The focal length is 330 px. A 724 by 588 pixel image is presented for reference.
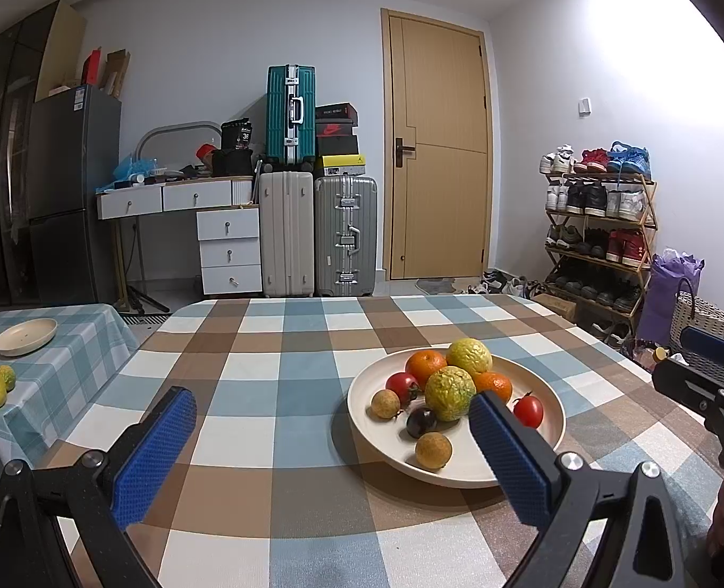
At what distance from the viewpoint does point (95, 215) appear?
1.424 meters

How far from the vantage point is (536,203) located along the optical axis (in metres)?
2.114

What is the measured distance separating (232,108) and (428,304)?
2044 mm

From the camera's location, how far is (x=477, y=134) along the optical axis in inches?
92.37

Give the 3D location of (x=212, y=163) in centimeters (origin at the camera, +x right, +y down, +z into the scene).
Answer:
(-84.2, -75.5, 162.6)

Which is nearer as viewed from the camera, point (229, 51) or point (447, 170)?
point (229, 51)

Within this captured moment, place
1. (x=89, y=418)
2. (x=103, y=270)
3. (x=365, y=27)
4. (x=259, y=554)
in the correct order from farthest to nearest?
(x=365, y=27) > (x=103, y=270) > (x=89, y=418) > (x=259, y=554)

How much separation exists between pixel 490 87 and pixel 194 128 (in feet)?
7.775

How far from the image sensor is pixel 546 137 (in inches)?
73.89

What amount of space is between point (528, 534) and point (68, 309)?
1.128 meters

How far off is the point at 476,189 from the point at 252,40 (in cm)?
208.5

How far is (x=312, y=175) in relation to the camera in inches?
66.95

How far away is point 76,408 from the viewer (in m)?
0.462

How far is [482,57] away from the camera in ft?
7.043

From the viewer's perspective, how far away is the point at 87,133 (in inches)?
47.67

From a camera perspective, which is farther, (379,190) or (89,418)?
(379,190)

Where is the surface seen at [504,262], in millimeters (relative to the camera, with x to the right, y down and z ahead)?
(1201, -260, 2556)

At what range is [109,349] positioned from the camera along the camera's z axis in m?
0.679

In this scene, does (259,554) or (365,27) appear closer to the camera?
(259,554)

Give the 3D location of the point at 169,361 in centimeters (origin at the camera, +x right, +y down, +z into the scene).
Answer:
(-23.5, 8.5, 34.6)

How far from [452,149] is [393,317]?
226.1cm

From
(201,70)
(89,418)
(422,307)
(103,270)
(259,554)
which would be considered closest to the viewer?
(259,554)

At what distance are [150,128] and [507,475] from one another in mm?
2522
